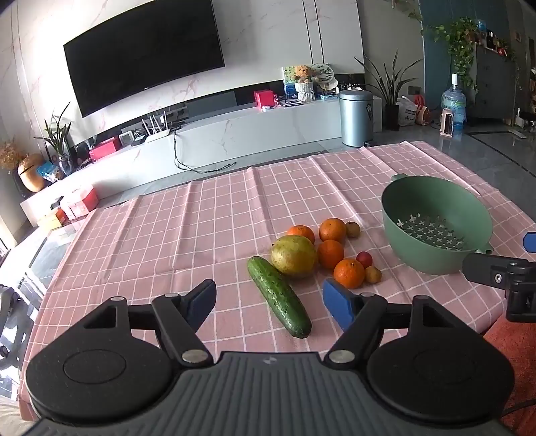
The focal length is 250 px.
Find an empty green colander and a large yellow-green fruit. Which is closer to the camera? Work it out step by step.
Empty green colander: at (435, 224), depth: about 39.1 cm
Large yellow-green fruit: at (294, 255), depth: about 33.7 cm
Compare the depths: 33.7 < 39.1
Answer: large yellow-green fruit
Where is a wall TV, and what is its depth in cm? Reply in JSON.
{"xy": [144, 50], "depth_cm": 129.3}
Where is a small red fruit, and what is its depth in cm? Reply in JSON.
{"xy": [363, 259], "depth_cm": 34.5}
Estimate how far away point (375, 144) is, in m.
1.668
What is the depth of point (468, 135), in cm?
171.7
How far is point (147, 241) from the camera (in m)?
0.492
